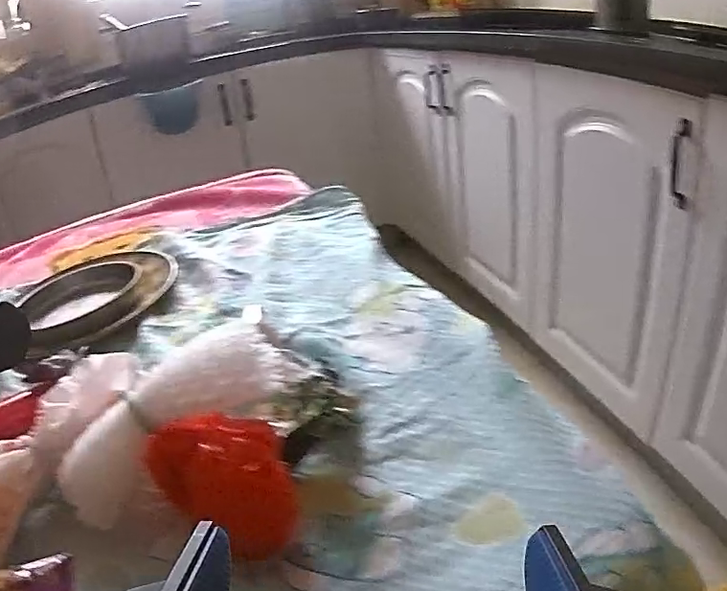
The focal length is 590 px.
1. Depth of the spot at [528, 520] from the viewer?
The spot at [528, 520] sits about 10.3 inches away.
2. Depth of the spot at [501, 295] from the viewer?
The spot at [501, 295] sits about 52.4 inches away.
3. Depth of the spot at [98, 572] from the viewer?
The spot at [98, 572] sits about 10.0 inches away.
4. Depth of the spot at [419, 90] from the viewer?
The spot at [419, 90] sits about 57.3 inches away.
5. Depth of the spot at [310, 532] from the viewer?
The spot at [310, 532] sits about 10.6 inches away.
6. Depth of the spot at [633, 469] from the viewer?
The spot at [633, 469] sits about 37.7 inches away.
